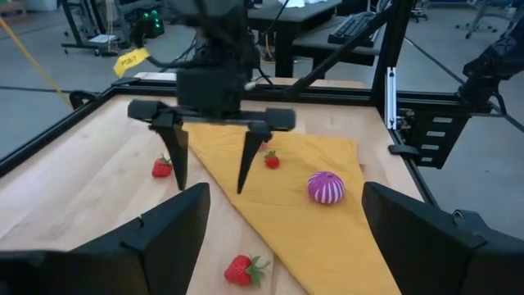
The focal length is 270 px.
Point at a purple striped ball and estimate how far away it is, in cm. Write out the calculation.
Location: (327, 188)
Opposite edges: (307, 187), (343, 187)
Size in the image = 343 - 307 = 36 px
True size ≈ 5.4 cm
Distance from the camera = focal length × true size / size in the image = 270 × 5.4 / 36 = 40.5 cm
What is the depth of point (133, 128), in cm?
60.3
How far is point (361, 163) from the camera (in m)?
0.50
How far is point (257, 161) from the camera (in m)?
0.50
